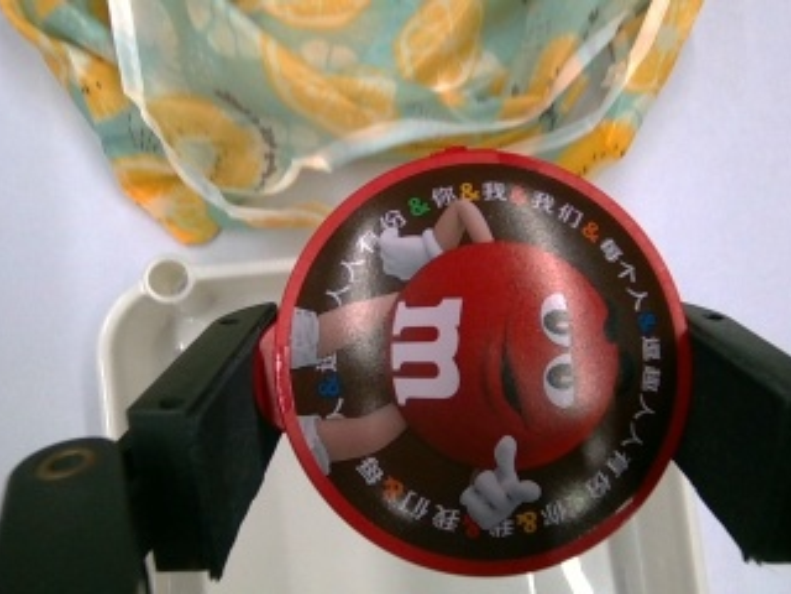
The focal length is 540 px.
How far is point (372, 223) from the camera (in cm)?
8.0
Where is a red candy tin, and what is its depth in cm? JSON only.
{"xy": [478, 360], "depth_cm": 8.0}
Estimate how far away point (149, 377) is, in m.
0.200
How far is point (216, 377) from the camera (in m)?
0.071
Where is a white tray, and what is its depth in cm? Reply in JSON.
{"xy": [137, 327], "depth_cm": 18.8}
